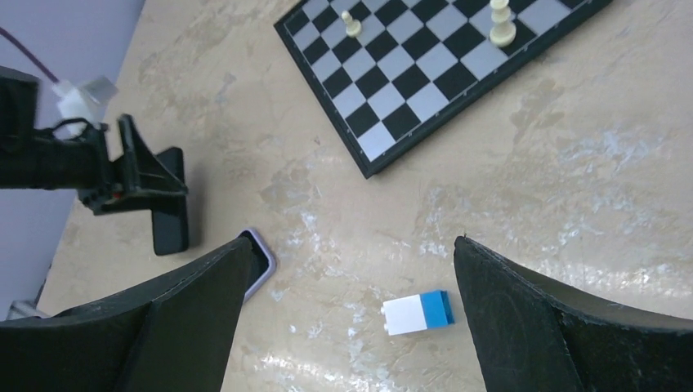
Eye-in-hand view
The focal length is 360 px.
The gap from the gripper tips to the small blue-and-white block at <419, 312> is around 20 centimeters.
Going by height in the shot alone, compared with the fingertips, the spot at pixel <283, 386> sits lower.
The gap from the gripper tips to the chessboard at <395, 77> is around 32 centimeters.
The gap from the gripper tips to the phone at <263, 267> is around 32 centimeters.
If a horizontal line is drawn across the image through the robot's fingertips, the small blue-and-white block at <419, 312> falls below it.
